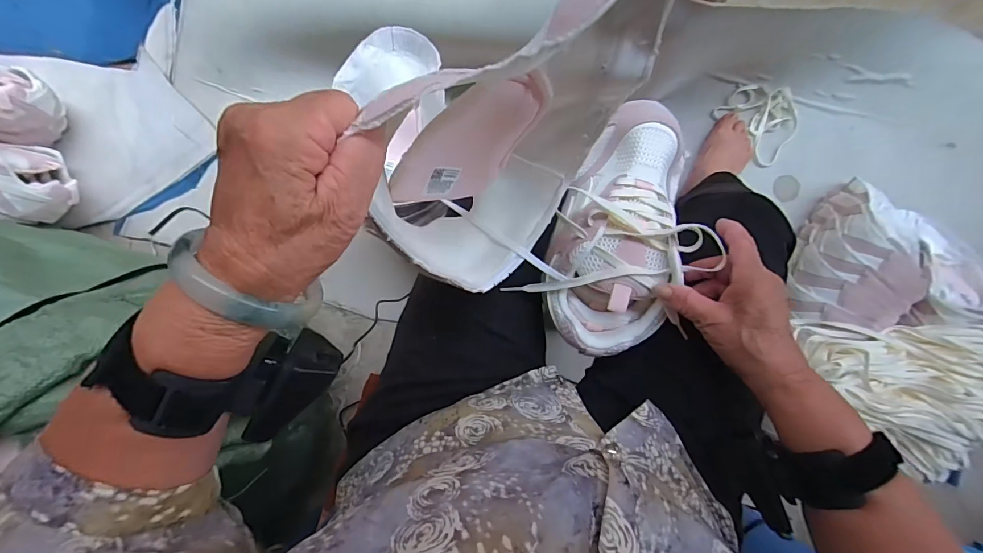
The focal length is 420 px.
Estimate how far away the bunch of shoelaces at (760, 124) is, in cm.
76.7
